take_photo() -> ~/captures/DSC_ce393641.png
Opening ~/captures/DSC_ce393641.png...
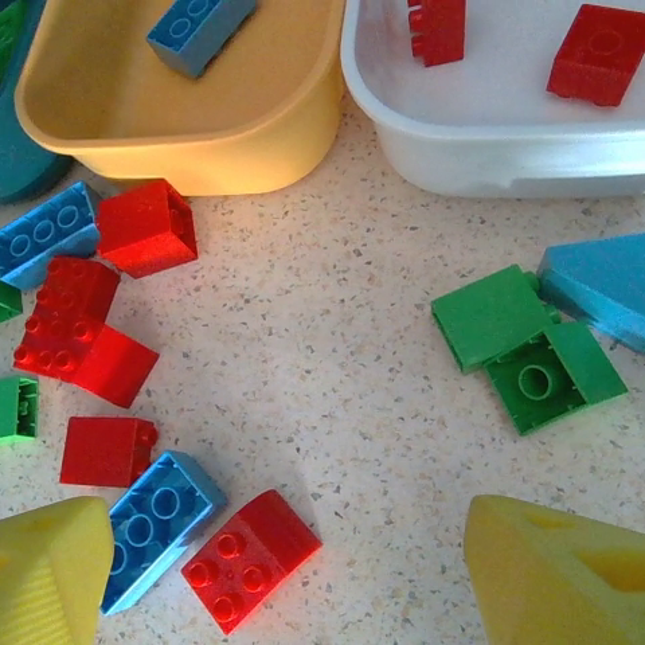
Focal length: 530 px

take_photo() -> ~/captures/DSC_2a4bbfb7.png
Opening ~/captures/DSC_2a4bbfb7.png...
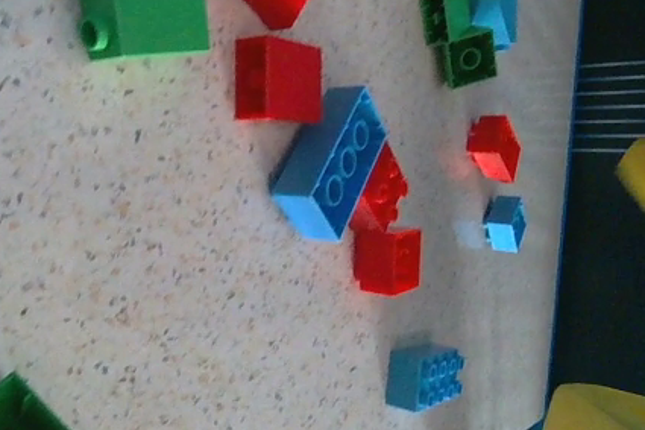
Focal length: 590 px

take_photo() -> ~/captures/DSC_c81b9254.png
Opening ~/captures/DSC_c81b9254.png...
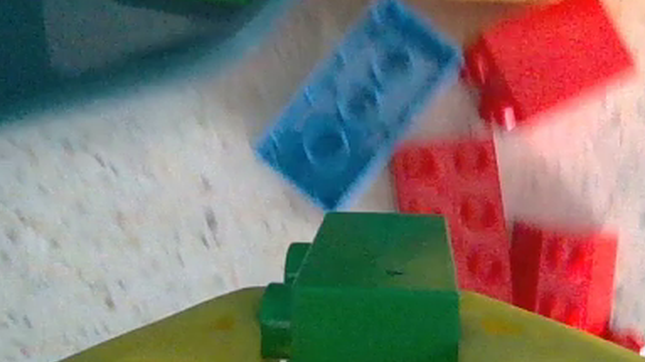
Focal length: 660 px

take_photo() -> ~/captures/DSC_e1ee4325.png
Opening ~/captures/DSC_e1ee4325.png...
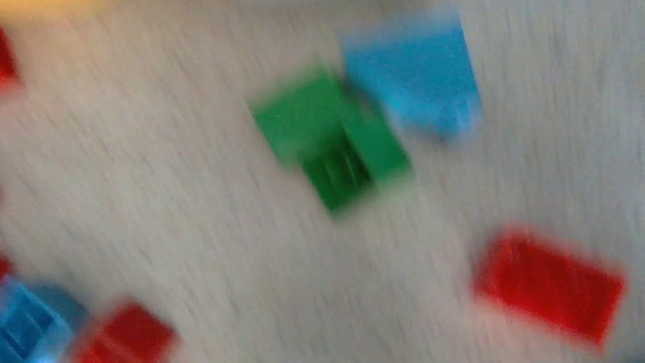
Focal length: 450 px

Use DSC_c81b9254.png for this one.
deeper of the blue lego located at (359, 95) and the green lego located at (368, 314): The blue lego
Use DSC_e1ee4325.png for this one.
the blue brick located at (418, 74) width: 4 cm
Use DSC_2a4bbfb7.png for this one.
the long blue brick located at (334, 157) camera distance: 25 cm
